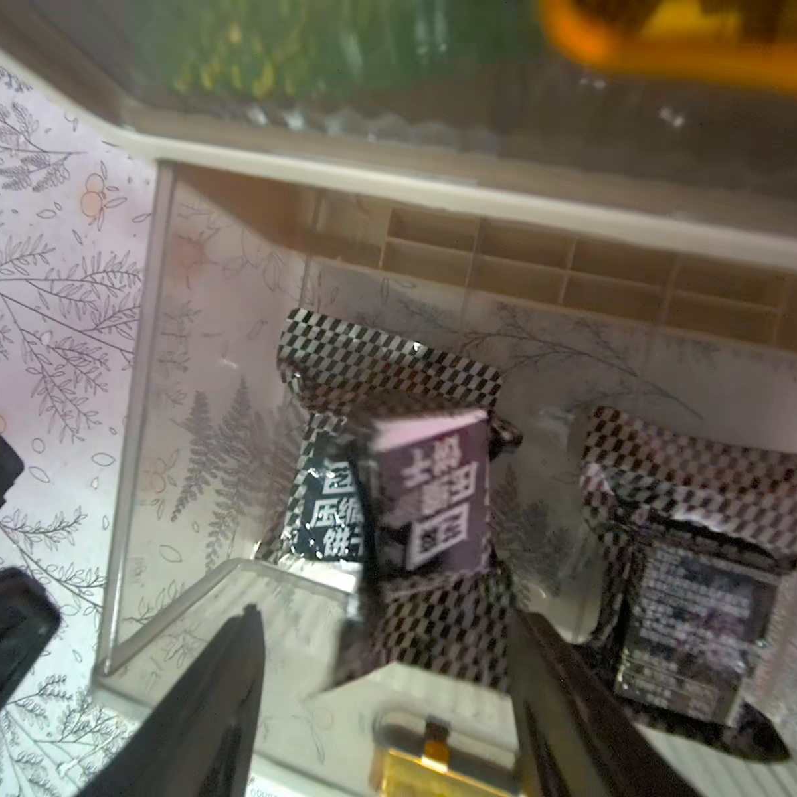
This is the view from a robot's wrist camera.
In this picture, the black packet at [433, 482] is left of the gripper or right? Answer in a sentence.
The side of the gripper that the black packet at [433, 482] is on is the right.

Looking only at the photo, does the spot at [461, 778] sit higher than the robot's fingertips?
No.

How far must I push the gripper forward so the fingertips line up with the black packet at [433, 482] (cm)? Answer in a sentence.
The approach-axis offset between the TCP and the black packet at [433, 482] is 3.0 cm.

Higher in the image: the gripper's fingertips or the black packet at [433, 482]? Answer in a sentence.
The black packet at [433, 482] is higher in the image.

